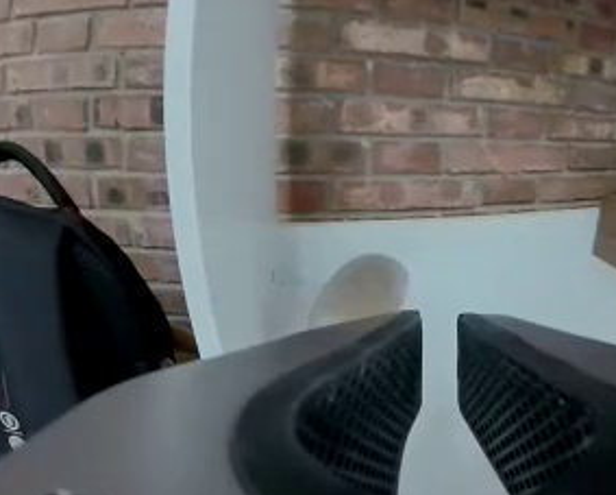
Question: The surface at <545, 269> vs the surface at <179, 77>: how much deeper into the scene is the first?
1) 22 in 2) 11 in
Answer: 2)

